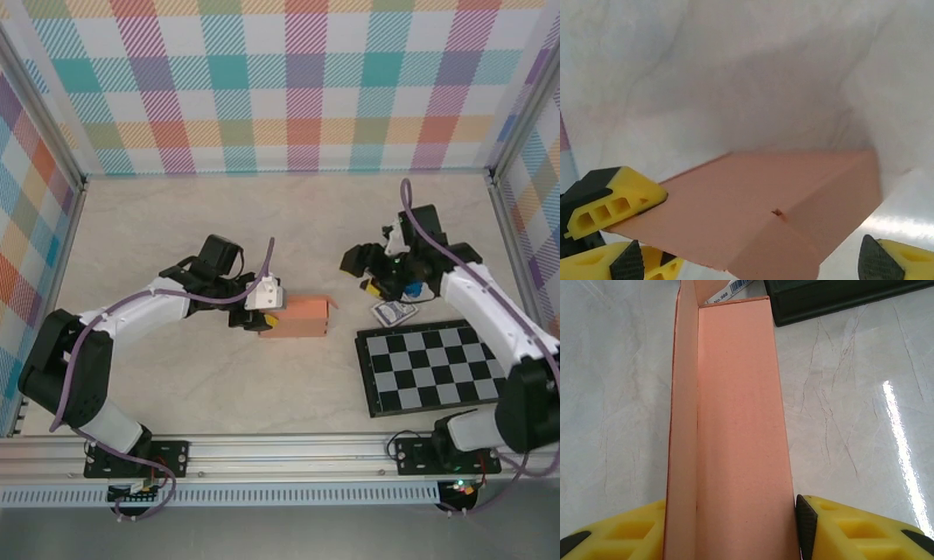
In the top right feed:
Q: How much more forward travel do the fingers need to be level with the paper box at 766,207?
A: Something like 75 mm.
